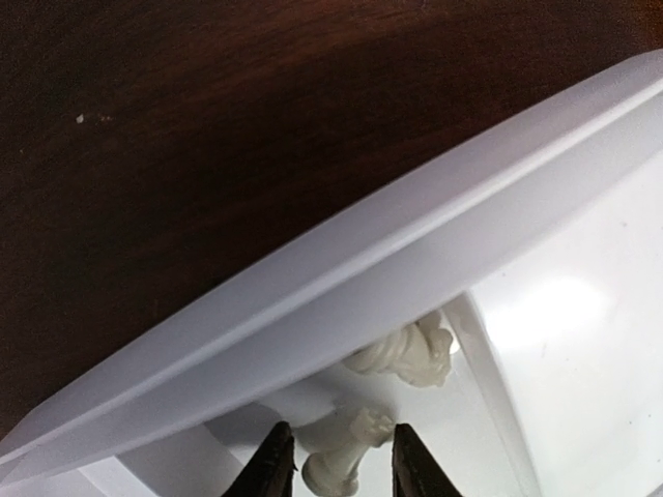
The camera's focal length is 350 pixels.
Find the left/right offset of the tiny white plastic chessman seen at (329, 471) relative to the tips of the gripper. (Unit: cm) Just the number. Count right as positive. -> -0.4
